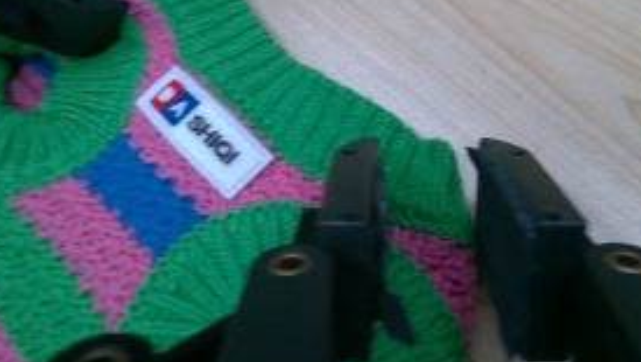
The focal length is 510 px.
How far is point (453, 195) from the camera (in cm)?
9.7
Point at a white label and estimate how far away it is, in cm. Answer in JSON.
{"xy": [196, 124], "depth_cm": 10.6}
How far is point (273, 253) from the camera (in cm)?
6.7
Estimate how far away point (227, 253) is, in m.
0.093
